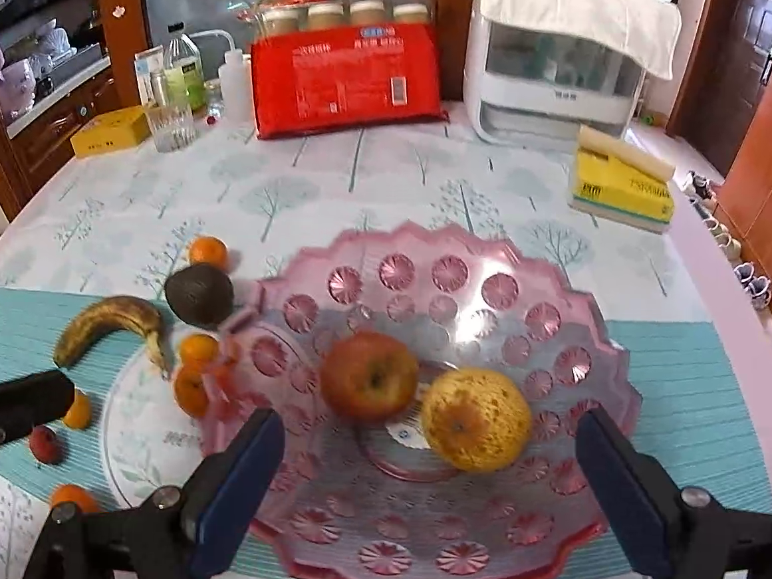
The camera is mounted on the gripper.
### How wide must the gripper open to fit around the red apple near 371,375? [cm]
6.4

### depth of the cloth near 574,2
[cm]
39.0

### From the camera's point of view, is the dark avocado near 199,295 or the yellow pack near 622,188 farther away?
yellow pack

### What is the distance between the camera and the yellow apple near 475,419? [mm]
231

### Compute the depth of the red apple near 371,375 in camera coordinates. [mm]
247

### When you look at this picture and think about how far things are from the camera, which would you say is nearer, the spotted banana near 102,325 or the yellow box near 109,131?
spotted banana

